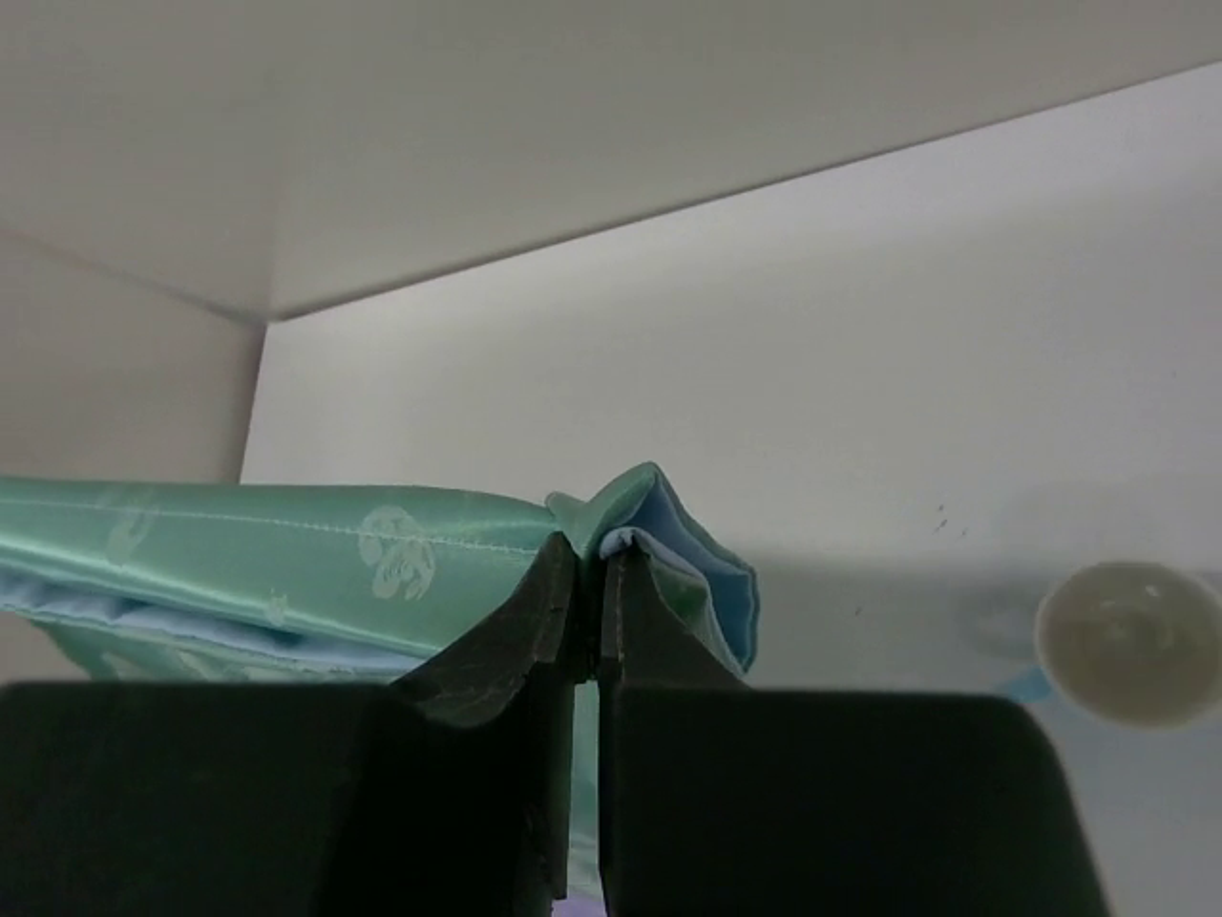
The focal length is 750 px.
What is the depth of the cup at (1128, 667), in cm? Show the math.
Physical span ≈ 7.5 cm
Opposite edges: (1128, 562), (1128, 725)
Apparent span = 725 - 562 = 163 px
Depth = focal length * physical span / apparent span = 750 * 7.5 / 163 = 34.5 cm
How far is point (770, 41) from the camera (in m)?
0.473
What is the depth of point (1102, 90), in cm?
50.8
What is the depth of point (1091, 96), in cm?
51.3
